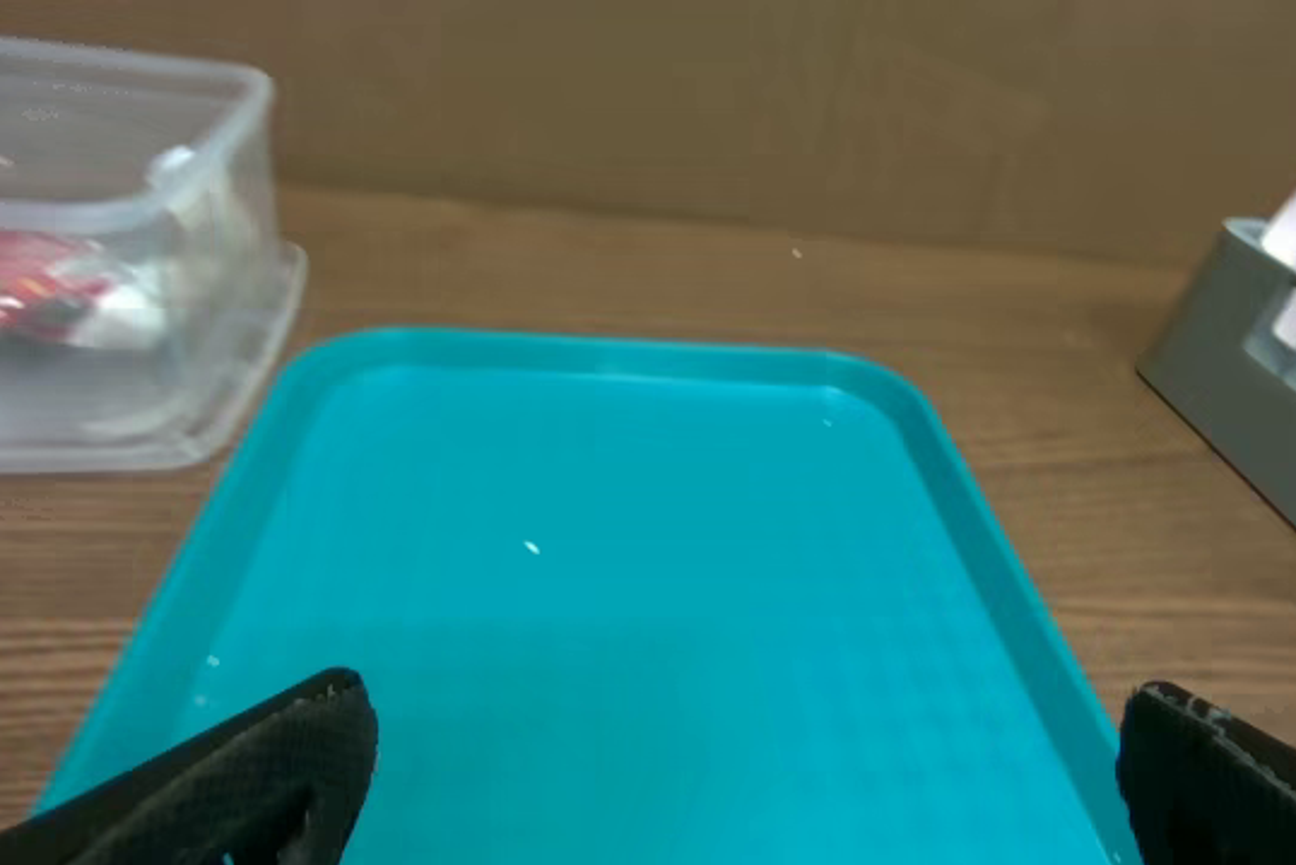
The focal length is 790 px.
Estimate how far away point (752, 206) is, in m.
0.59
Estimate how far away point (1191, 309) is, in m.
0.47
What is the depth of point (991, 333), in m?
0.51
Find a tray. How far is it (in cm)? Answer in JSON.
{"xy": [644, 557], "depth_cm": 30.3}
